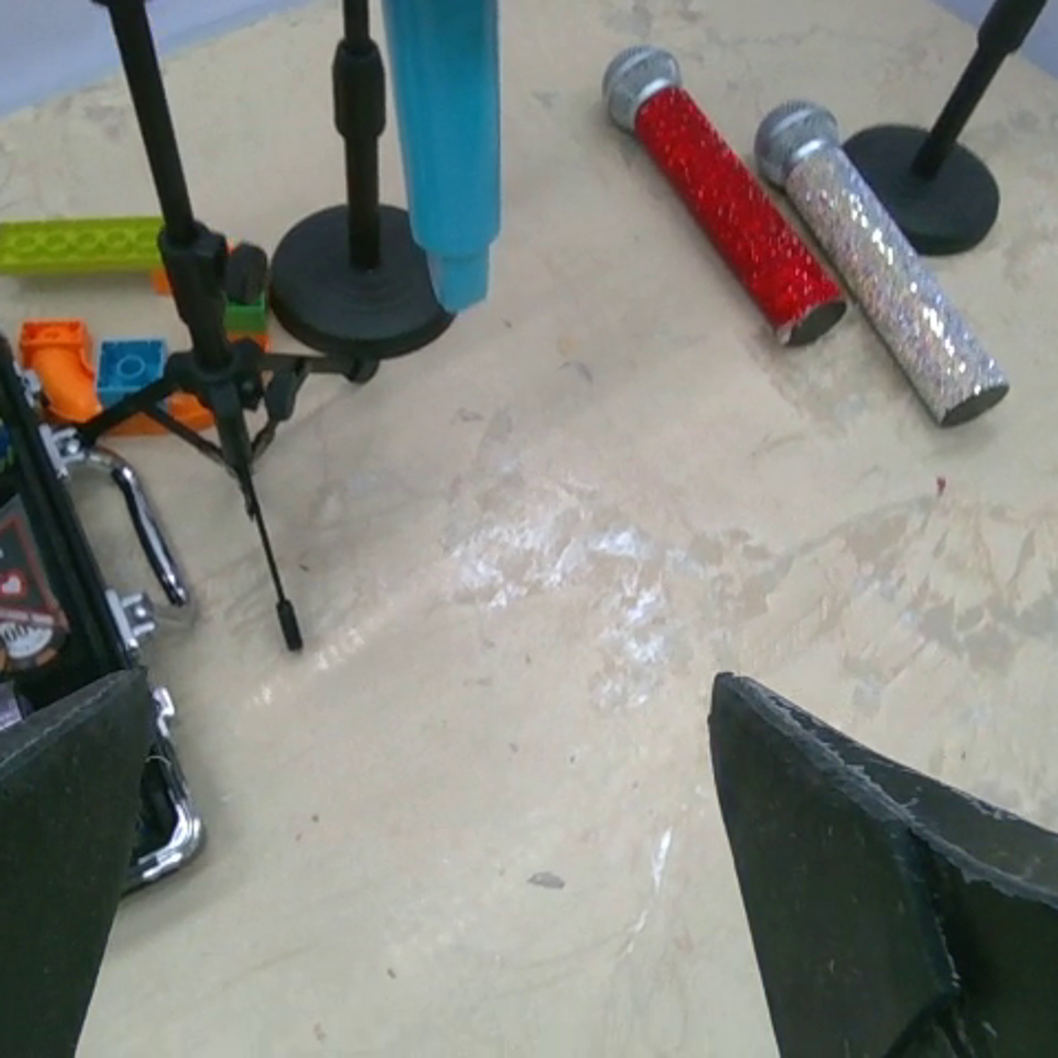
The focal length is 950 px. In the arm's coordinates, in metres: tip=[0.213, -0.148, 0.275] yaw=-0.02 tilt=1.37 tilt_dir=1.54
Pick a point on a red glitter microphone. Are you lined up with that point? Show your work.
Red glitter microphone: pixel (794, 292)
Going straight down, the gripper lands at: (420, 936)
Error right in the picture ≈ 0.196 m
Error up in the picture ≈ 0.330 m
Picture right, in the arm's axes = (cos(yaw), sin(yaw)) = (cos(-0.02), sin(-0.02)) = (1.000, -0.020)
Picture up, in the arm's axes = (-sin(yaw), cos(yaw)) = (0.020, 1.000)
Move = error right × picture right + error up × picture up = 0.196 × (1.000, -0.020) + 0.330 × (0.020, 1.000) = (0.203, 0.326) m
New position = tip + move = (0.213, -0.148) + (0.203, 0.326) = (0.416, 0.178) m
Distance to move = √(0.203² + 0.326²) = 0.384 m
Lined up (within 0.02 m)? 0.384 ≥ 0.02, so no
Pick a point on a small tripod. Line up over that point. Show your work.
Small tripod: pixel (236, 375)
Going straight down, the gripper lands at: (420, 936)
Error right in the picture ≈ -0.083 m
Error up in the picture ≈ 0.201 m
Picture right, in the arm's axes = (cos(yaw), sin(yaw)) = (cos(-0.02), sin(-0.02)) = (1.000, -0.020)
Picture up, in the arm's axes = (-sin(yaw), cos(yaw)) = (0.020, 1.000)
Move = error right × picture right + error up × picture up = -0.083 × (1.000, -0.020) + 0.201 × (0.020, 1.000) = (-0.079, 0.203) m
New position = tip + move = (0.213, -0.148) + (-0.079, 0.203) = (0.134, 0.055) m
Distance to move = √((-0.079)² + 0.203²) = 0.218 m
Lined up to begin with (within 0.02 m)? 0.218 ≥ 0.02, so no
